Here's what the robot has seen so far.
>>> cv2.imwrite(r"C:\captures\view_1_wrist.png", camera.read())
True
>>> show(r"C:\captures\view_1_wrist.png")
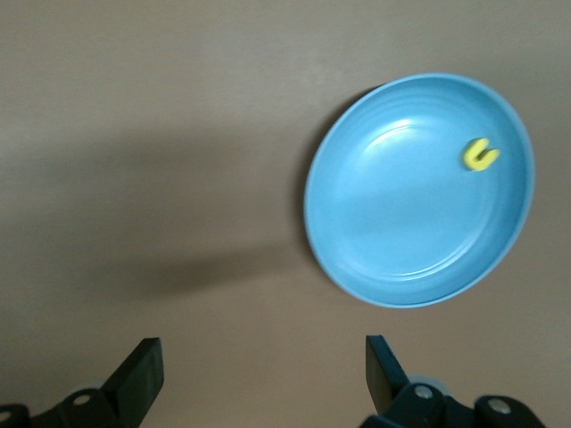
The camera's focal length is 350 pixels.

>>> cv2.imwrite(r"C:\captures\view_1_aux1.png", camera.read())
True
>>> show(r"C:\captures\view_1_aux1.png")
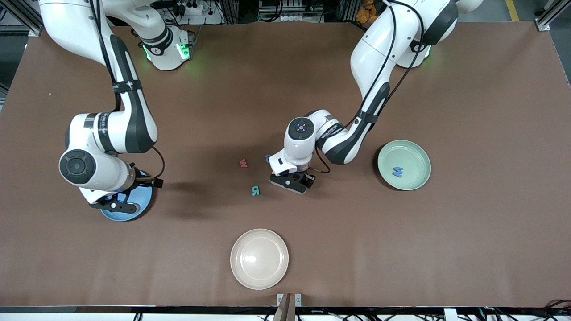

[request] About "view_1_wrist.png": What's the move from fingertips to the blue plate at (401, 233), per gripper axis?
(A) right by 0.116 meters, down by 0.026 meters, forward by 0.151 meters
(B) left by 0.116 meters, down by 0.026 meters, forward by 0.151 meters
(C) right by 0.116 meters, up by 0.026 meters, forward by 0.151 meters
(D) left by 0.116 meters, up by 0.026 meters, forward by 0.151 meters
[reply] (C)
